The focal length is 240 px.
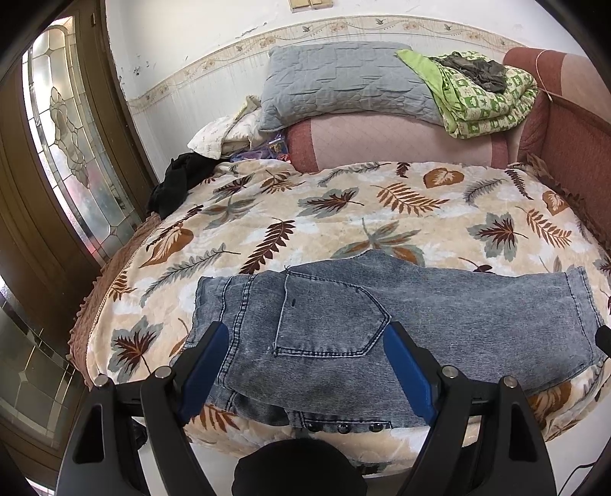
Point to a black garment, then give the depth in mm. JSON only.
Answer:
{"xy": [176, 187], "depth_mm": 701}

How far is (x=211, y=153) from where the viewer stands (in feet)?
2.43

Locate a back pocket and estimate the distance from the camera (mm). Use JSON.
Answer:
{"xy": [325, 320], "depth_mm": 256}

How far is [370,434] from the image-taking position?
0.607 feet

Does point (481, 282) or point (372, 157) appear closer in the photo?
point (481, 282)

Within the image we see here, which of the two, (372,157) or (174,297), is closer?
(174,297)

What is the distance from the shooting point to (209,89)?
81.3 cm

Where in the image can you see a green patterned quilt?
(485,102)

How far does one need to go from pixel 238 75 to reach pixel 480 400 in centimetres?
118.0

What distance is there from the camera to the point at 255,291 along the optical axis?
273 millimetres

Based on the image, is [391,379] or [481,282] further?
[481,282]

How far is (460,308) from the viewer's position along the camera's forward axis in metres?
0.24

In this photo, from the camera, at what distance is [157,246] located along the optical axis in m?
0.51

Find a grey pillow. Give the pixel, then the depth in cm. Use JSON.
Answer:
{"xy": [343, 84], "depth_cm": 55.0}

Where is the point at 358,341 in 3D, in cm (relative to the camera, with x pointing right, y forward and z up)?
(5.9, 24.3, -8.7)

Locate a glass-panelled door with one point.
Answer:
(64, 152)

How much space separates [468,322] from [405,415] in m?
0.13

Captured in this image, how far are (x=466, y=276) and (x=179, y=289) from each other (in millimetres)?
482

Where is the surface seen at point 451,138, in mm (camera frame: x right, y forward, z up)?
(463, 558, 394)

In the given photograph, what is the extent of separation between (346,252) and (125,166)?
1.23m

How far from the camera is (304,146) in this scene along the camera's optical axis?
27.69 inches

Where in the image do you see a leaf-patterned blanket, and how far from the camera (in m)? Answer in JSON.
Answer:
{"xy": [382, 213], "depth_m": 0.456}

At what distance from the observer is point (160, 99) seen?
83.8 centimetres
